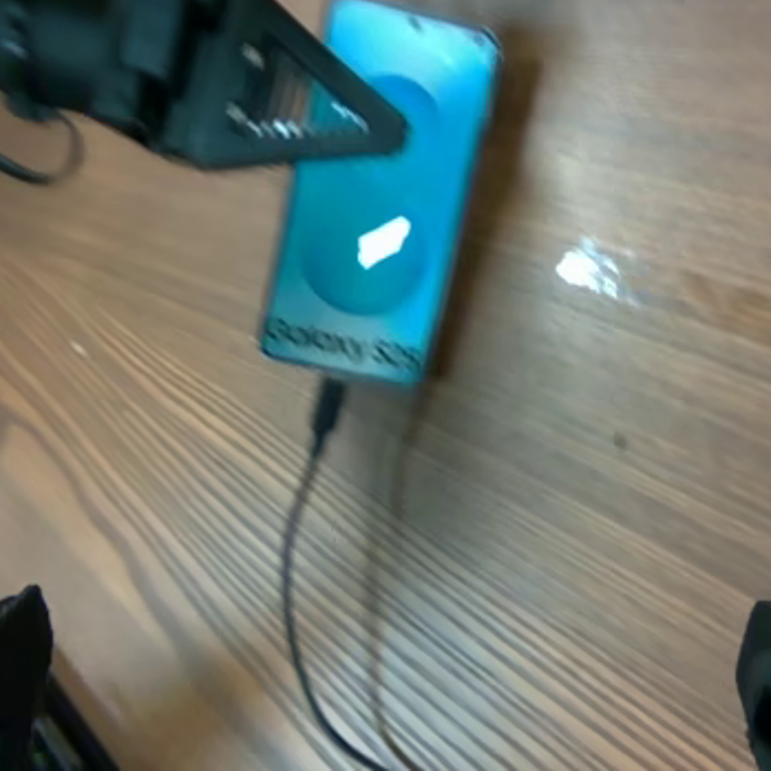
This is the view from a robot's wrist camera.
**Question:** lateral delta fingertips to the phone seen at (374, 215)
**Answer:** 0.010 m left, approximately.

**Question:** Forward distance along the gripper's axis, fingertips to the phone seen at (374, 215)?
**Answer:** About 0.214 m along the axis.

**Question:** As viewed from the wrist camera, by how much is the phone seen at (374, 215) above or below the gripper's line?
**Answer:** The phone seen at (374, 215) is 0.009 m up.

